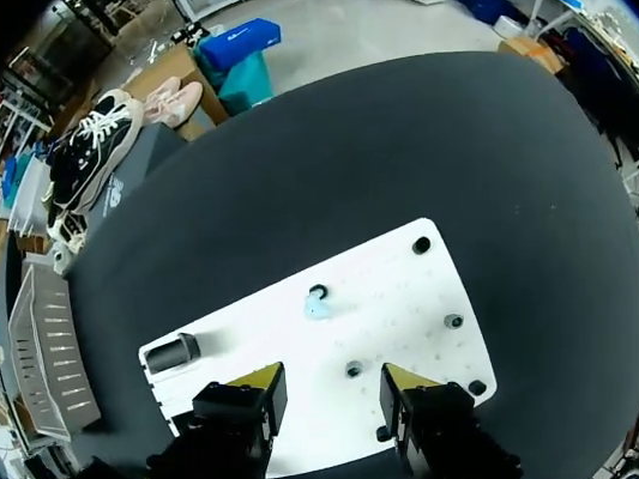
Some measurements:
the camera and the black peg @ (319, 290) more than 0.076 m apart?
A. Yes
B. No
A
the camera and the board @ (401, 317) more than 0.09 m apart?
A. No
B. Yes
B
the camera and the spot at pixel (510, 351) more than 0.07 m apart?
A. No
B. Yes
B
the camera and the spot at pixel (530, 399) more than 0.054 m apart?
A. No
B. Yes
B
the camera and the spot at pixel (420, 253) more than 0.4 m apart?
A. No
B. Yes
A
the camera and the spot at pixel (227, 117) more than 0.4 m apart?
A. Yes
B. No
A
